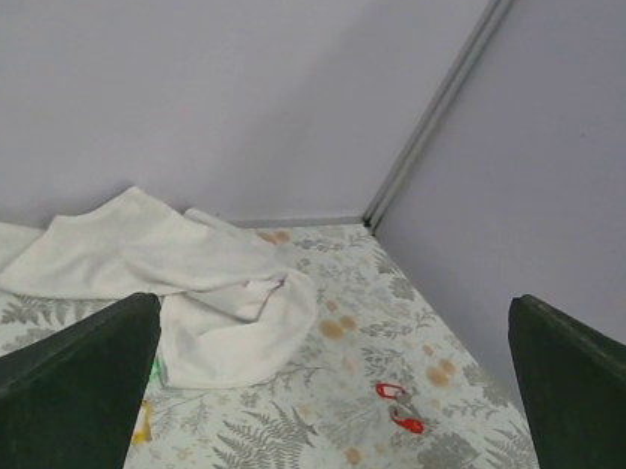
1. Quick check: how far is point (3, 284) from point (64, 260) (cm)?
It's about 8.1 centimeters.
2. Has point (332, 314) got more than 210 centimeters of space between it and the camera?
No
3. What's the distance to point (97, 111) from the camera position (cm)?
Roughly 73.5 centimeters.
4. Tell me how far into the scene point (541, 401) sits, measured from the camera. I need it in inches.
Around 4.9 inches.
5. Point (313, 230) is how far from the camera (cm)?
106.9 centimeters.
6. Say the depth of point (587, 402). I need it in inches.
Estimated at 3.9 inches.
